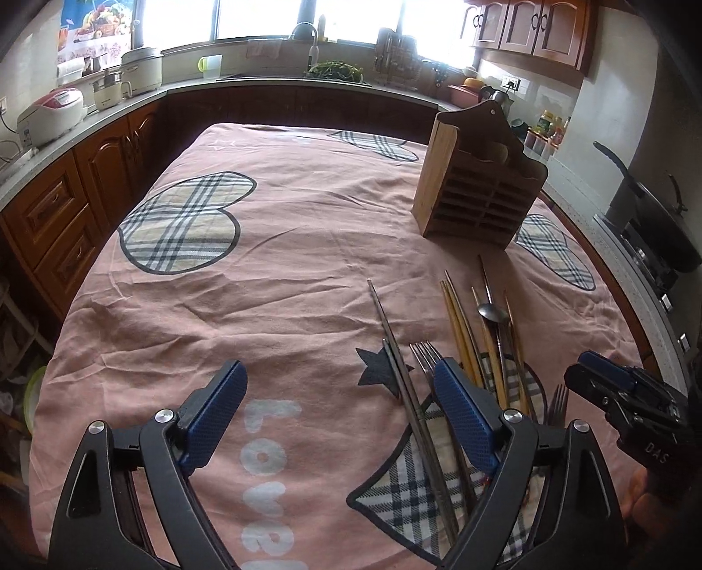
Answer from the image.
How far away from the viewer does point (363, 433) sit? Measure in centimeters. about 15.8 cm
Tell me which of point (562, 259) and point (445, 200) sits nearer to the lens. point (445, 200)
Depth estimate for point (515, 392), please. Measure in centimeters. about 18.8 cm
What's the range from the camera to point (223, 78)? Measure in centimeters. about 105.5 cm
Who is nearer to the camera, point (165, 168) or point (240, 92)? point (240, 92)
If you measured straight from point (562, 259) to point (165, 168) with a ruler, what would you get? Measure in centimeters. about 168.3 cm
